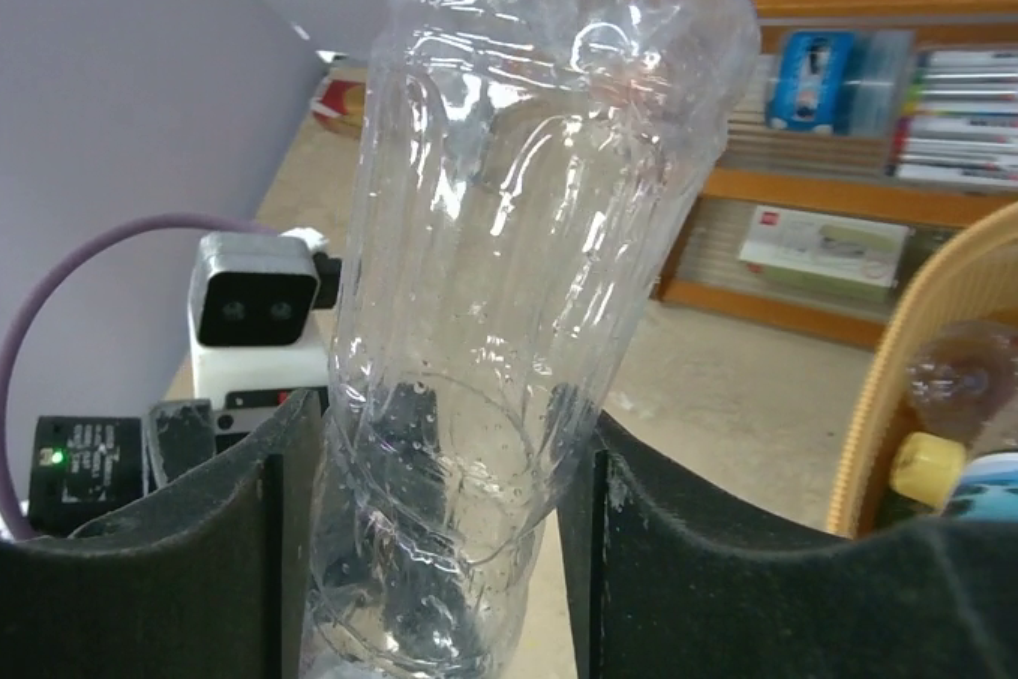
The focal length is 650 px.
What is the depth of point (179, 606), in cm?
6.8
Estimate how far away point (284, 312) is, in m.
0.257
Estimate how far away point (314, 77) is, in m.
1.040
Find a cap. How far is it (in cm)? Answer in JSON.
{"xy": [930, 460], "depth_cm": 28.0}
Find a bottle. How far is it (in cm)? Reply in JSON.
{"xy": [969, 370], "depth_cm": 28.2}
